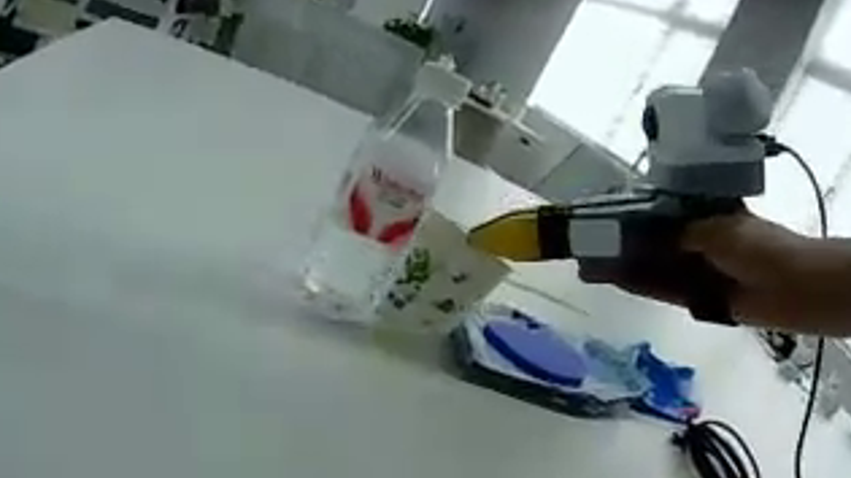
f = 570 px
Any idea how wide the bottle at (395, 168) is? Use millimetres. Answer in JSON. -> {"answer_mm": 52}
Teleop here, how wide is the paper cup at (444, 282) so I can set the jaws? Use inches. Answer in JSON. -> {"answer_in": 2.3}
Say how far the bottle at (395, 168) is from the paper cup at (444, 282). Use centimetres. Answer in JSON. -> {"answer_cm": 8.3}
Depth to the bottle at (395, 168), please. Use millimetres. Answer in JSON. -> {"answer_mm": 328}
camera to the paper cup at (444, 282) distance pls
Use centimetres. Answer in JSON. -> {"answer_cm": 36.5}
